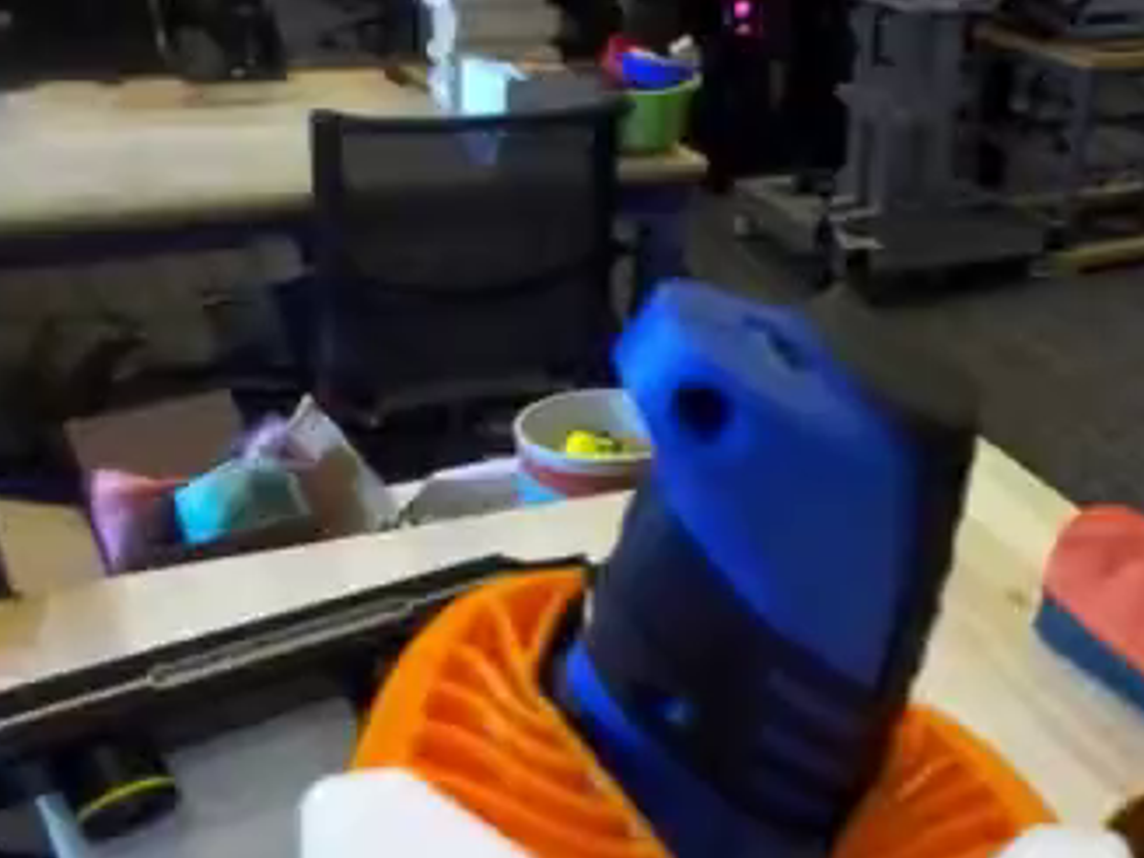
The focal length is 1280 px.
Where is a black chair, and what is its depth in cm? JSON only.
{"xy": [456, 239], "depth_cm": 192.5}
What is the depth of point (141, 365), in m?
2.35
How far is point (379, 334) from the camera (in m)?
1.93
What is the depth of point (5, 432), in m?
2.27
